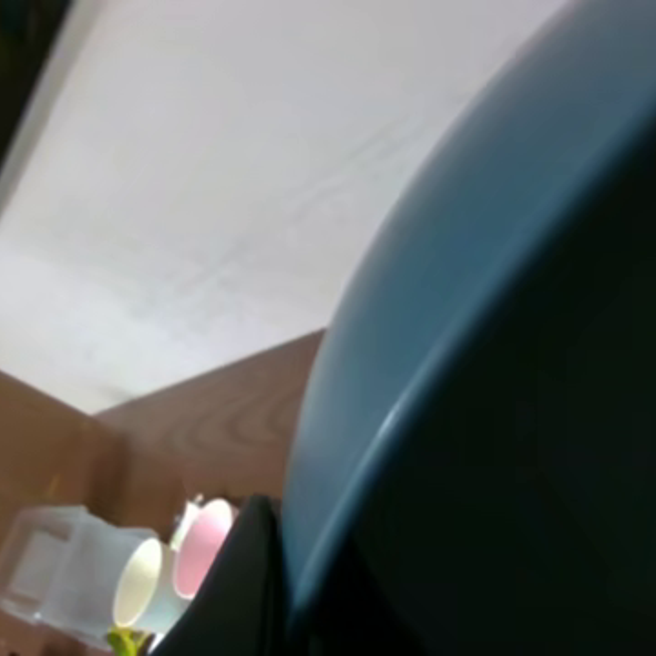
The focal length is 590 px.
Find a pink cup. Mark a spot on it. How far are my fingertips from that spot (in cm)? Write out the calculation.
Where the fingertips would meet: pixel (275, 543), depth ≈ 9.5 cm
Pink cup: pixel (206, 531), depth ≈ 49.0 cm
Forward = object depth − fingertip depth = 49.0 − 9.5 = 39.5 cm
Right of the fingertips ≈ -5.8 cm
Down from the fingertips ≈ 13.5 cm
Distance = √(forward² + right² + down²) = √(39.5² + (-5.8)² + 13.5²) = 42.1 cm
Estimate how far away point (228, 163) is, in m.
0.51
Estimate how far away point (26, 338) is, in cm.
107.2
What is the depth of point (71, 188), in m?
0.62
